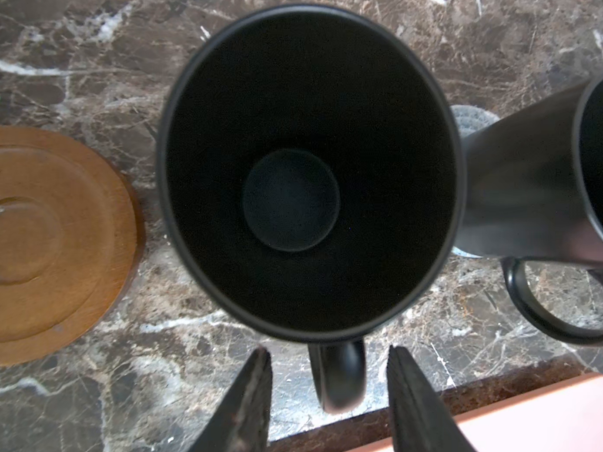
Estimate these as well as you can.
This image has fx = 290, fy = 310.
Question: Is it a move to the right to line the TCP up with the wooden disc coaster at x=19, y=246? True or false?
Answer: False

Question: How far must the end effector move forward until its tips are level with the wooden disc coaster at x=19, y=246? Spell it out.
Answer: Six centimetres

